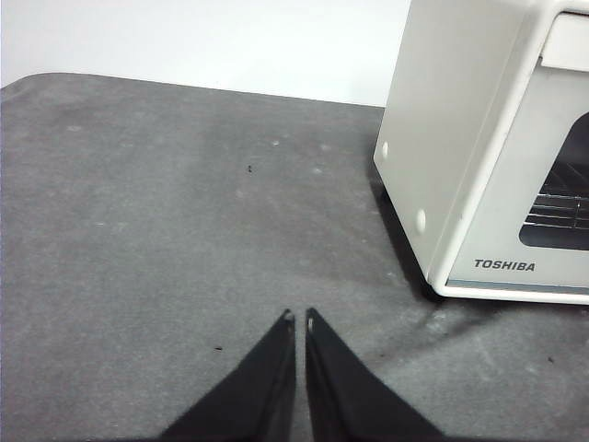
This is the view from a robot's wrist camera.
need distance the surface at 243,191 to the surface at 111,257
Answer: 14.7 cm
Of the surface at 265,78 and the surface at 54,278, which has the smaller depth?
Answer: The surface at 54,278
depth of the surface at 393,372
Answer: 25.4 cm
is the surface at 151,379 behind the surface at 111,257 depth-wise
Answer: No
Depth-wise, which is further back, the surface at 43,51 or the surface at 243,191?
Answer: The surface at 43,51
